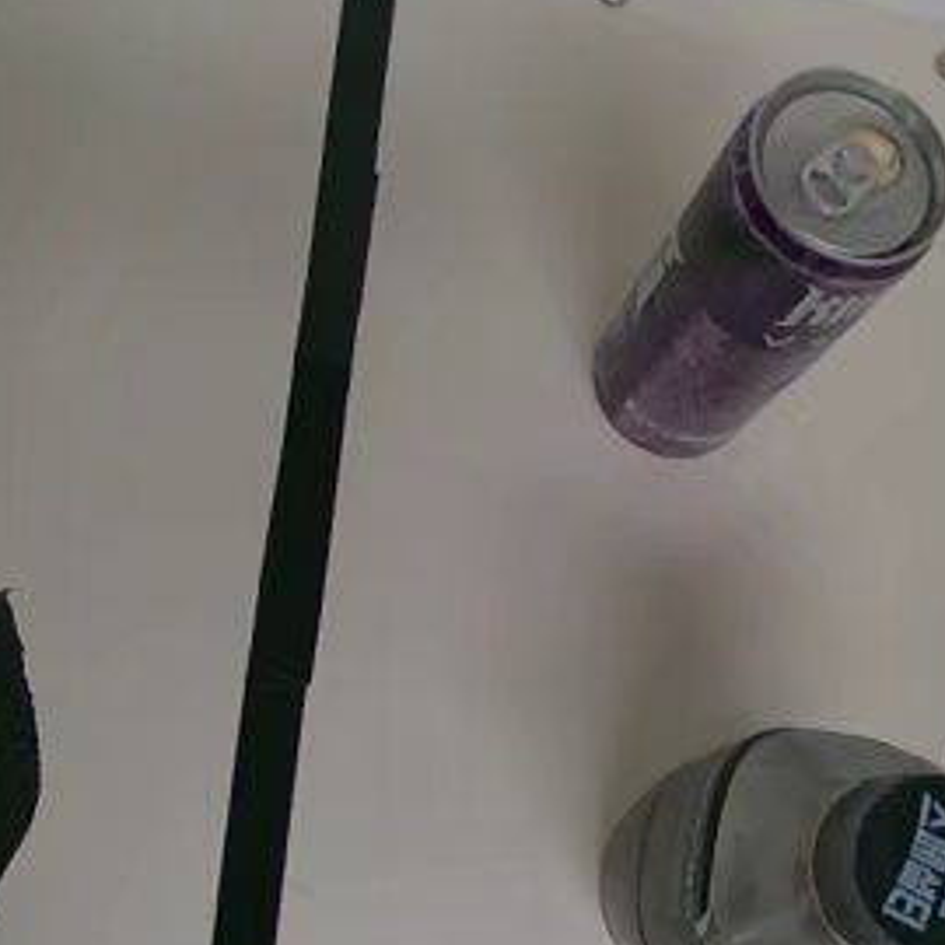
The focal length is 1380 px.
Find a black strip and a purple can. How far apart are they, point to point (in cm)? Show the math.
Black strip: at (295, 558), depth ≈ 43.3 cm
Purple can: at (824, 197), depth ≈ 33.6 cm
Offset in the image plane ≈ 17.5 cm
Depth offset = 43.3 − 33.6 = 9.7 cm
Distance = √(offset in the image plane² + depth offset²) = √(17.5² + 9.7²) = 20.0 cm
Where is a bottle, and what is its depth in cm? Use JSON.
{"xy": [810, 873], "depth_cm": 30.0}
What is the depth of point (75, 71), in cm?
45.6
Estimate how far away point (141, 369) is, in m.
0.436
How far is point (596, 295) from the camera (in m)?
0.482
